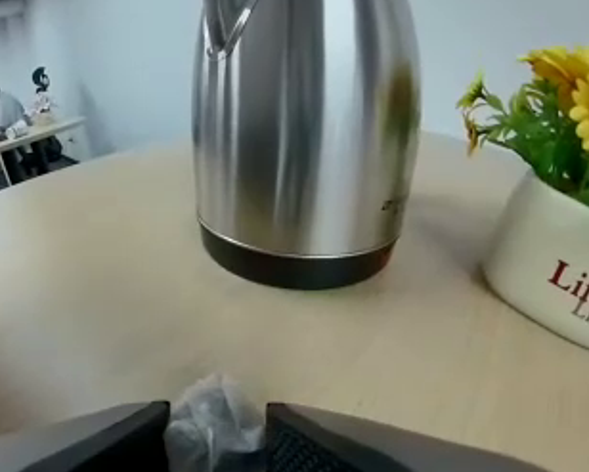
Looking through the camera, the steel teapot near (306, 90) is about 13.4 cm away.
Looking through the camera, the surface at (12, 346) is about 10.4 cm away.
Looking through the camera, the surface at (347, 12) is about 12.4 cm away.
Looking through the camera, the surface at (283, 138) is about 14.3 cm away.
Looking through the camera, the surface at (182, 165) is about 40.0 cm away.
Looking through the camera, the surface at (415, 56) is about 15.5 cm away.
